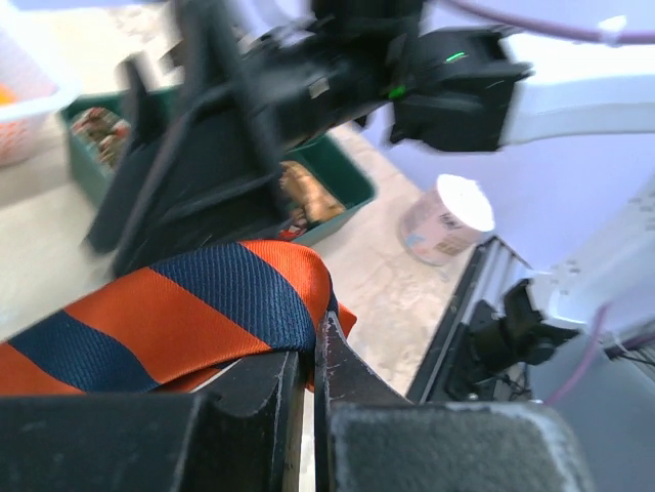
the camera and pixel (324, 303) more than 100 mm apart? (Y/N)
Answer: Y
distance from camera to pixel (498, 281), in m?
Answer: about 0.718 m
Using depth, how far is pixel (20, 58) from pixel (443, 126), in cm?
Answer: about 39.9 cm
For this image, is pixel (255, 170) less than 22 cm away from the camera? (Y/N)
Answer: Y
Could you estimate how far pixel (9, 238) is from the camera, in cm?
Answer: about 36.2 cm
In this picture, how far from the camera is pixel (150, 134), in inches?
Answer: about 9.6 in
